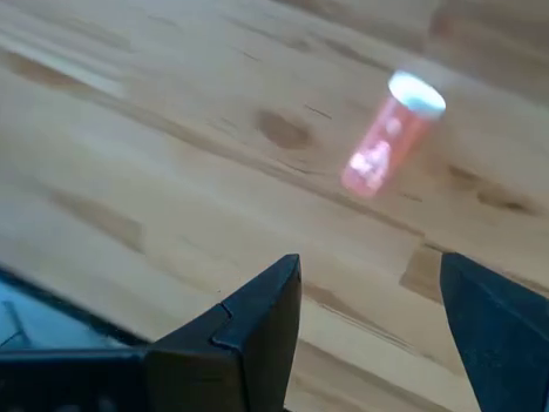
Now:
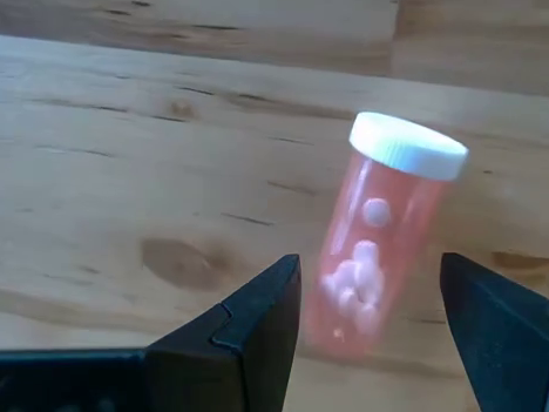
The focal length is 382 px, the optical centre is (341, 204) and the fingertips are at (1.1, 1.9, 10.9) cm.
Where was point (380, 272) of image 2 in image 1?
[387, 159]
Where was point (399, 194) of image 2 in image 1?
[406, 120]
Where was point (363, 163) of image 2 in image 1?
[391, 99]
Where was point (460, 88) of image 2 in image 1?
[457, 73]
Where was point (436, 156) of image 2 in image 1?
[431, 106]
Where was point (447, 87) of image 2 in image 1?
[450, 71]
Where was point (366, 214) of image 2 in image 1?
[387, 126]
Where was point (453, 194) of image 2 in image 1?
[436, 128]
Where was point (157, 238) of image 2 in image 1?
[268, 112]
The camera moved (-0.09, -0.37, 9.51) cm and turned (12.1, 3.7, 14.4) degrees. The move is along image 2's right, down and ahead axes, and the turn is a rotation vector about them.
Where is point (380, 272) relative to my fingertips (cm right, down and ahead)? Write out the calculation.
Match in image 1: (387, 159)
Lens distortion: small
With the camera's turn undone = (387, 159) rotated by (-12.1, -3.7, -14.4) degrees = (360, 232)
Parallax in y = 232 - 272 = -40 px
Pixels from centre = 232 - 204 = 28 px
Depth = (focal length * move down - pixels from centre * move ahead) / parallax = (382 * (-0.37) - 28 * 9.51) / (-40) = (-141.34 - 266.28) / (-40) = -407.62 / (-40) = 10.2 cm
Right of the camera = (x - centre x) * depth / focal length = (380 - 341) * 10.2 / 382 = 1.0 cm
Down from the camera = (y - centre y) * depth / focal length = (272 - 204) * 10.2 / 382 = 1.8 cm
From the fingertips = (right, down, depth) - fingertips = (1.0, 1.8, 10.2) - (1.1, 1.9, 10.9) = (-0.1, -0.1, -0.7) cm
Would the fingertips close on that exact spot? yes
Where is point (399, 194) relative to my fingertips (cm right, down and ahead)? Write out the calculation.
Match in image 1: (406, 120)
Lens distortion: small, but the shift is too small to rely on once the turn is undone
Depth: about 10.3 cm
Right of the camera = (x - centre x) * depth / focal length = (399 - 341) * 10.3 / 382 = 1.6 cm
Down from the camera = (y - centre y) * depth / focal length = (194 - 204) * 10.3 / 382 = -0.3 cm
From the fingertips = (right, down, depth) - fingertips = (1.6, -0.3, 10.3) - (1.1, 1.9, 10.9) = (0.5, -2.2, -0.6) cm
Would the fingertips close on that exact spot? no
